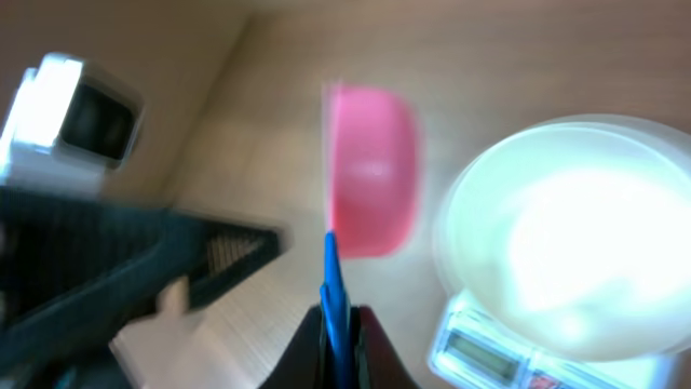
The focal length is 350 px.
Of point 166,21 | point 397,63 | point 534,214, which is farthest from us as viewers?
point 166,21

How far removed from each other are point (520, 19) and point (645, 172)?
27.8 centimetres

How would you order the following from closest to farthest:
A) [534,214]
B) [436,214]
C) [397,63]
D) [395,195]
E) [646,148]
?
[395,195] < [646,148] < [534,214] < [436,214] < [397,63]

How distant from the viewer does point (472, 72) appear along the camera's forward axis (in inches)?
17.32

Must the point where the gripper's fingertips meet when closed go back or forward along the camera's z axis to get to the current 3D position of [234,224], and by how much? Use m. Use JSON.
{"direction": "forward", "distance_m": 0.121}

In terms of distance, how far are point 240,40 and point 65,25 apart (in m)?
0.337

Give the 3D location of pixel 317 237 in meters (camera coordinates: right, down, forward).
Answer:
(-0.034, 0.061, 0.494)

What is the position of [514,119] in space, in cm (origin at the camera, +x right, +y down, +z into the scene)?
(19.3, -8.3, 39.0)

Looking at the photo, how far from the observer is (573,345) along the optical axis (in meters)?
0.240

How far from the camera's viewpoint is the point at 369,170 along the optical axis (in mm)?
108

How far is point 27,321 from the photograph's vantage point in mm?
110

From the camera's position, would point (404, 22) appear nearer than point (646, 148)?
No

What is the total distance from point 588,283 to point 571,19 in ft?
0.971

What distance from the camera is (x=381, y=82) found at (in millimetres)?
524

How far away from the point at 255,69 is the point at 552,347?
27.93 inches

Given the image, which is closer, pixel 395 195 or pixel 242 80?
pixel 395 195

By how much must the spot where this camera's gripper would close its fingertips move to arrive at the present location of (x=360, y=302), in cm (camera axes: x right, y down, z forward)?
(2.2, 9.6, 32.8)

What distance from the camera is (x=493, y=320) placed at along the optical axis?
261mm

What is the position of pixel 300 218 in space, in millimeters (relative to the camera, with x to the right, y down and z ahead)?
(-62, 38, 525)

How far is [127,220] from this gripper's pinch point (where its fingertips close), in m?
0.083

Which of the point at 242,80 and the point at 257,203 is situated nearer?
the point at 257,203

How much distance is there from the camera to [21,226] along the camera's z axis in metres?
0.120

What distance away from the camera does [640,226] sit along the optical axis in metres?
0.261

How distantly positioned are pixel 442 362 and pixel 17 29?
78.8cm

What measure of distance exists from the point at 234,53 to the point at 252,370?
683 millimetres

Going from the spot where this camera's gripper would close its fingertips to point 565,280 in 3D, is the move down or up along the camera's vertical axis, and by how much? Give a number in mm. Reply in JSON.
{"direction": "down", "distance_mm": 37}

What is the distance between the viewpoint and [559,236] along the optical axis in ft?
0.982
